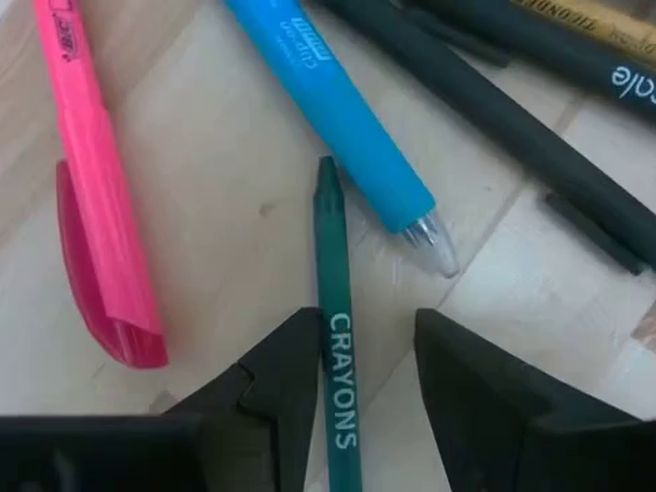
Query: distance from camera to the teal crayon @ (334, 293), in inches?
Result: Roughly 4.0 inches
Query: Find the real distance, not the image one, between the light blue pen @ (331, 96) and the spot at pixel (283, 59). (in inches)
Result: Roughly 0.5 inches
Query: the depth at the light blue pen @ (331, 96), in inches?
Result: Roughly 3.7 inches
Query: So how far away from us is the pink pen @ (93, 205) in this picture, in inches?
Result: Roughly 3.7 inches
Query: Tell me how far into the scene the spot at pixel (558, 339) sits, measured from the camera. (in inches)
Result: Roughly 4.1 inches
